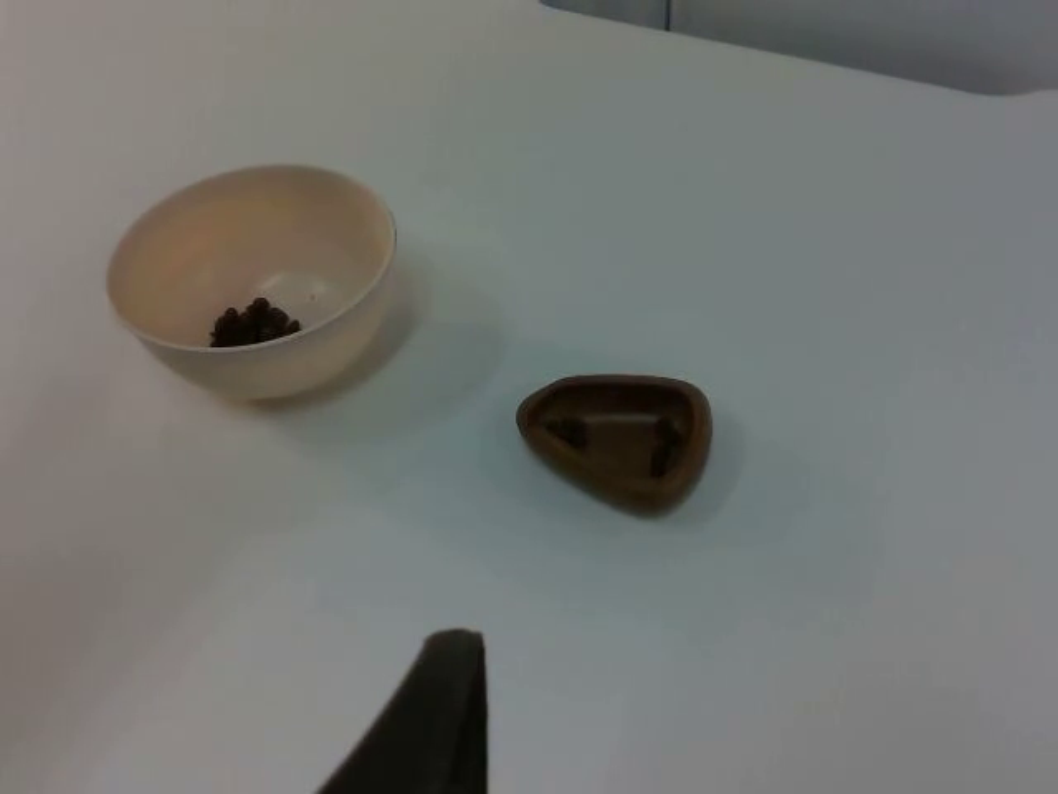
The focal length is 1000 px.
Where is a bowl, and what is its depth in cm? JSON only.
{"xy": [291, 235], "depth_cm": 57.9}
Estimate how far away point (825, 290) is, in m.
0.567
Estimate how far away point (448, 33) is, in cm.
78.4
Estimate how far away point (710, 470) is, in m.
0.489
